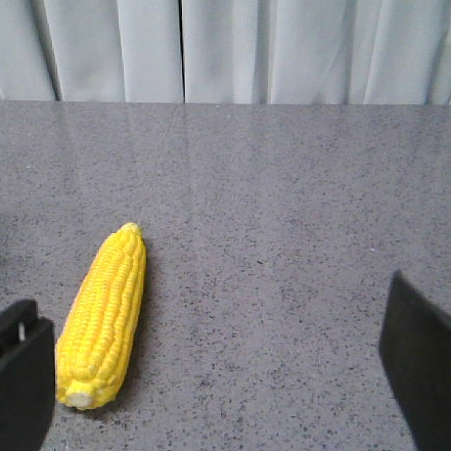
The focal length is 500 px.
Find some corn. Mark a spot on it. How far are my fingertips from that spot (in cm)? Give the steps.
Where the fingertips would meet: pixel (217, 332), depth ≈ 11.7 cm
Corn: pixel (95, 343), depth ≈ 32.8 cm
Forward = object depth - fingertip depth = 32.8 - 11.7 = 21.1 cm
Right of the fingertips ≈ -7.4 cm
Down from the fingertips ≈ 6.5 cm
Total distance = √(forward² + right² + down²) = √(21.1² + (-7.4)² + 6.5²) = 23.3 cm
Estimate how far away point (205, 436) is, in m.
0.325
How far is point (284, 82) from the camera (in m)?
0.734
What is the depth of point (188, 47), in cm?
71.7
